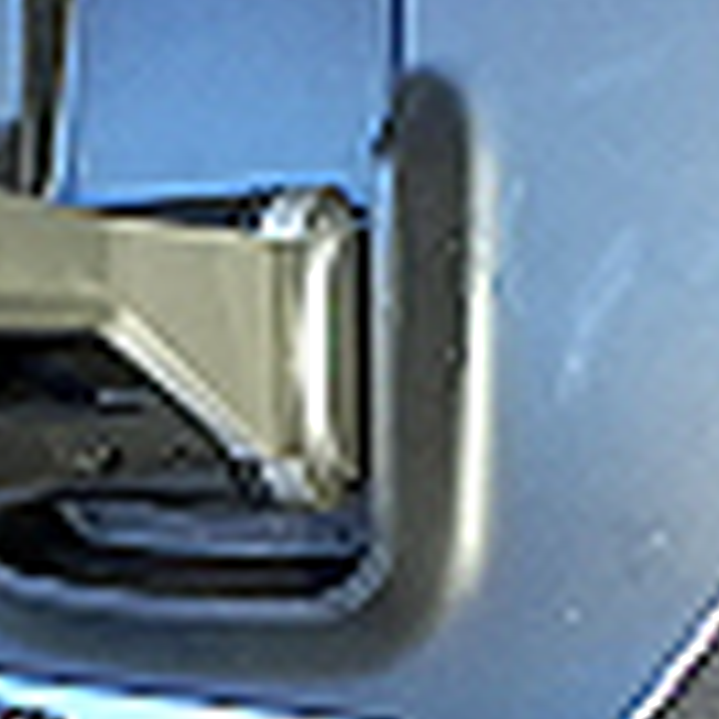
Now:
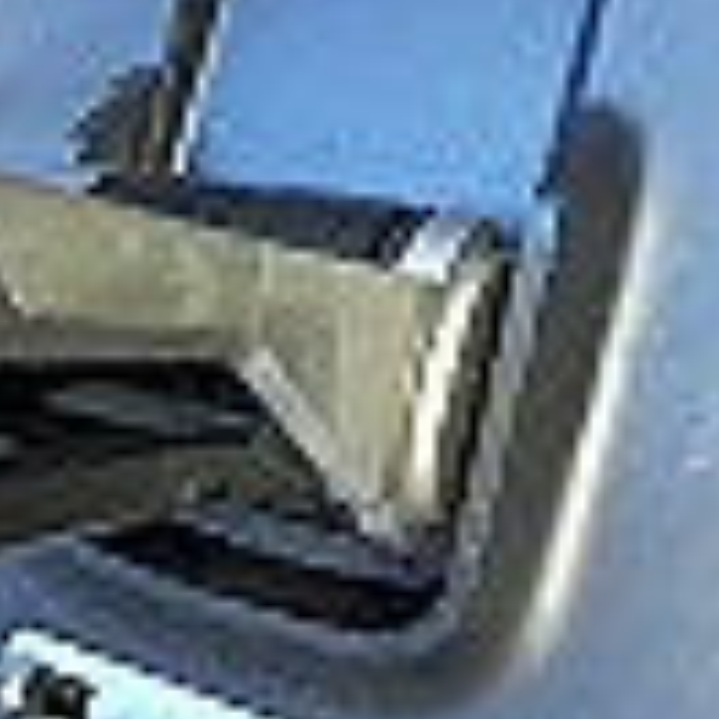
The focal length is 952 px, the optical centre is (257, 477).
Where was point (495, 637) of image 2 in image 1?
[427, 574]
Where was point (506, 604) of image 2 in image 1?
[430, 540]
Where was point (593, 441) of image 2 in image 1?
[477, 375]
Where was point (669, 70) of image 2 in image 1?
[473, 27]
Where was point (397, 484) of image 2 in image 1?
[299, 442]
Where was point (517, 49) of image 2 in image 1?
[340, 39]
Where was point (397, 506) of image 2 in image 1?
[303, 463]
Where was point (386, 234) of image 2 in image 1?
[241, 212]
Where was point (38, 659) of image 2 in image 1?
[6, 702]
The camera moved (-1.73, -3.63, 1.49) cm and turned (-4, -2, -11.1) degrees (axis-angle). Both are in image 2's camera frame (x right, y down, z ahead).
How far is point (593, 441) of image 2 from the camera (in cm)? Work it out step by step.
Same point in image 1: (477, 375)
Lens distortion: small
Without the rotation = (477, 375) rotated by (4, 2, 11.1) degrees = (536, 355)
Shift in y = 355 - 441 = -86 px
Pixels from centre = 355 - 477 = -122 px
Depth = (focal length * move down - pixels from centre * move ahead) / shift = (952 * (-3.63) - (-122) * 1.49) / (-86) = (-3455.76 - (-181.78)) / (-86) = -3273.98 / (-86) = 38.1 cm
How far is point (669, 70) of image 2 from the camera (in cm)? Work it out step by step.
Same point in image 1: (473, 27)
Lens distortion: small
Without the rotation = (473, 27) rotated by (4, 2, 11.1) degrees = (610, -6)
Shift in y = -6 - 70 = -76 px
Pixels from centre = -6 - 477 = -483 px
Depth = (focal length * move down - pixels from centre * move ahead) / shift = (952 * (-3.63) - (-483) * 1.49) / (-76) = (-3455.76 - (-719.67)) / (-76) = -2736.09 / (-76) = 36.0 cm
